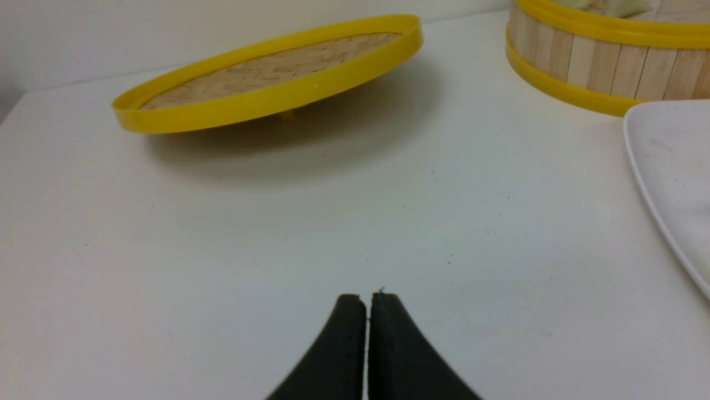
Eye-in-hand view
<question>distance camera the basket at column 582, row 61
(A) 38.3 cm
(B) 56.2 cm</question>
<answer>A</answer>
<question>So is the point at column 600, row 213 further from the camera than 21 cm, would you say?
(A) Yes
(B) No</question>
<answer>A</answer>
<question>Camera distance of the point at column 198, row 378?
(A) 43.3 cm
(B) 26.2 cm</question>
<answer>B</answer>
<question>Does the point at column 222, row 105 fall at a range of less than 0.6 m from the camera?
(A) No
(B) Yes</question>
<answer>B</answer>
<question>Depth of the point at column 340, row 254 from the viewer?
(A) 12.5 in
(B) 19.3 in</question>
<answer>A</answer>
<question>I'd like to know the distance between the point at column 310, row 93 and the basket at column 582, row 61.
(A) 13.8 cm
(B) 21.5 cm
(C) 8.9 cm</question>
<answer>B</answer>
